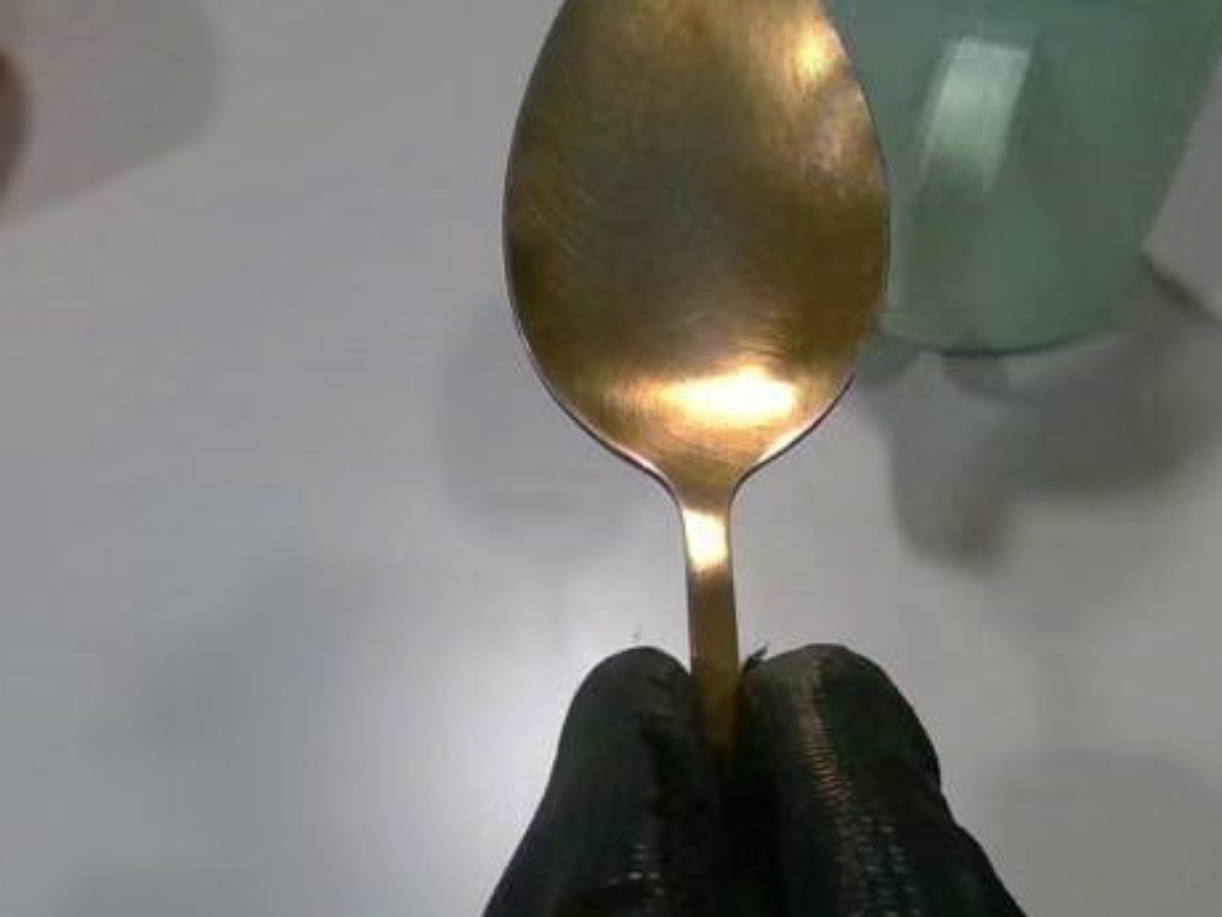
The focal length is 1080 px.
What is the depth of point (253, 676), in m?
0.176
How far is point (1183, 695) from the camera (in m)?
0.167
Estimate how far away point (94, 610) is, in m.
0.185
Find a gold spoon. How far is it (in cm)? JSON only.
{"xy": [697, 227], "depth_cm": 11.7}
